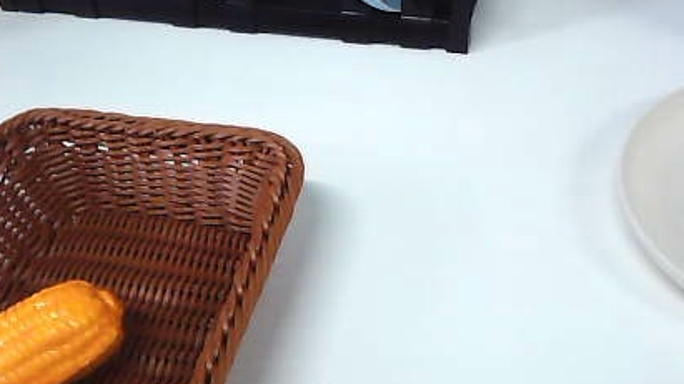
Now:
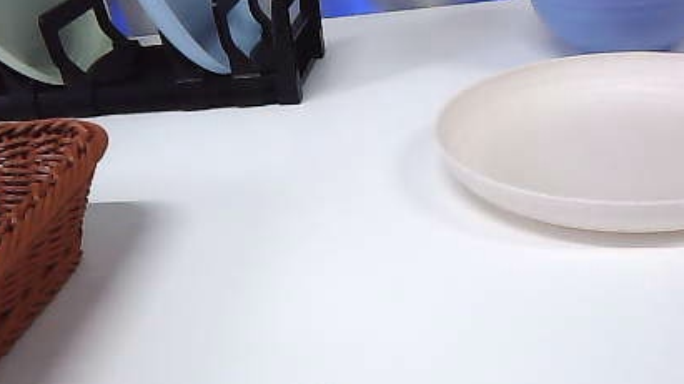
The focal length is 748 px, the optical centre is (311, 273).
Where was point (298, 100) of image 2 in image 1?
[467, 47]
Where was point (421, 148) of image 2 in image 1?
[596, 155]
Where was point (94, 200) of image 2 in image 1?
hidden
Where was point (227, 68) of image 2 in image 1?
[394, 7]
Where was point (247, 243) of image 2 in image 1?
[419, 264]
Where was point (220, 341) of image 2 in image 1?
out of view
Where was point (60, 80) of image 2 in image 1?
out of view
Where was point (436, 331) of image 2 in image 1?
out of view
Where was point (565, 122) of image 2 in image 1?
out of view
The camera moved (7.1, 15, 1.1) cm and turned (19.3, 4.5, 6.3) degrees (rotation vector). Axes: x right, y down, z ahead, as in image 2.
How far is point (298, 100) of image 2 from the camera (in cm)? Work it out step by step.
Match in image 1: (467, 47)
Lens distortion: small
Corrected for the turn = (467, 47) rotated by (-19.3, -4.5, -6.3) degrees = (390, 295)
Disparity in y = 295 - 100 = 195 px
Pixels from centre = 295 - 273 = 22 px
Depth = (focal length * move down - pixels from centre * move ahead) / disparity = (748 * 15 - 22 * 1.1) / 195 = (11220 - 24.2) / 195 = 11195.8 / 195 = 57.4 cm
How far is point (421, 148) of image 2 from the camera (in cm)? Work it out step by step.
Match in image 1: (596, 155)
Lens distortion: small
Corrected for the turn = (596, 155) rotated by (-19.3, -4.5, -6.3) degrees = (529, 382)
Disparity in y = 382 - 148 = 234 px
Pixels from centre = 382 - 273 = 109 px
Depth = (focal length * move down - pixels from centre * move ahead) / disparity = (748 * 15 - 109 * 1.1) / 234 = (11220 - 119.9) / 234 = 11100.1 / 234 = 47.4 cm
